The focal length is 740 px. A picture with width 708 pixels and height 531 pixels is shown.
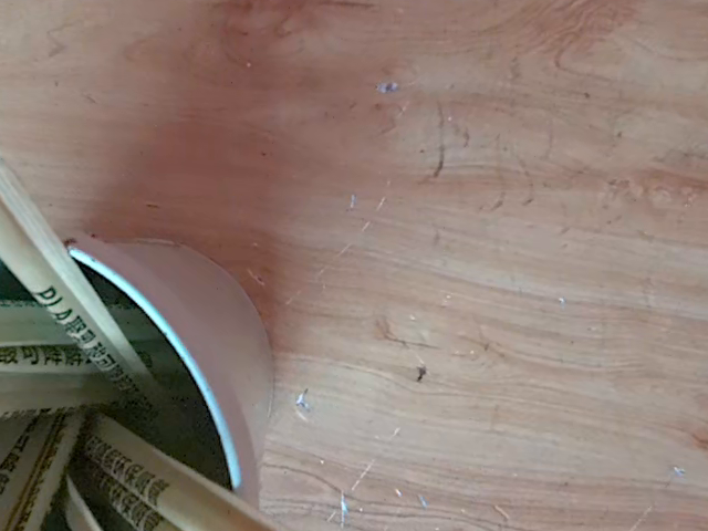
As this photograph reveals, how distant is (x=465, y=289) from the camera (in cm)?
30.4

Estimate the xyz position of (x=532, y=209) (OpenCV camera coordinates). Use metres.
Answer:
(0.064, -0.020, 0.306)

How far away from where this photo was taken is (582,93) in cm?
30.6

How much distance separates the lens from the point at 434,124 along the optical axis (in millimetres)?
302

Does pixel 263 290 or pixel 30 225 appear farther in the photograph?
pixel 263 290

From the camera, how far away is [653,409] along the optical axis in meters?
0.311

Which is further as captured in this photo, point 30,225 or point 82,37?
point 82,37

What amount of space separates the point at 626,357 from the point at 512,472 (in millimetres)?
59

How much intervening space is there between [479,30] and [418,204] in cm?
6.5

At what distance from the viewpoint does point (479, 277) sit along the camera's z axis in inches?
11.99

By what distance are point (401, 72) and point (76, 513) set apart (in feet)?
0.650

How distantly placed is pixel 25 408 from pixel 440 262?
175 mm

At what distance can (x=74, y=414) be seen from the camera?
192 millimetres

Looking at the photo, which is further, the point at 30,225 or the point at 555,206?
the point at 555,206

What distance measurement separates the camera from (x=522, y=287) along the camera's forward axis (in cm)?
30.6

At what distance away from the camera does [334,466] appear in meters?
0.302

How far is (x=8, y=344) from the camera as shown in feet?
0.545

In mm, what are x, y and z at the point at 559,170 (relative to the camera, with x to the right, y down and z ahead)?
(73, -33, 306)

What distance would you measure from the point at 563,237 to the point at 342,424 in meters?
0.107

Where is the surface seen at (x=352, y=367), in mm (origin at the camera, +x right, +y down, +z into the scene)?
(-3, 38, 301)

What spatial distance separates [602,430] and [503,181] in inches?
3.79
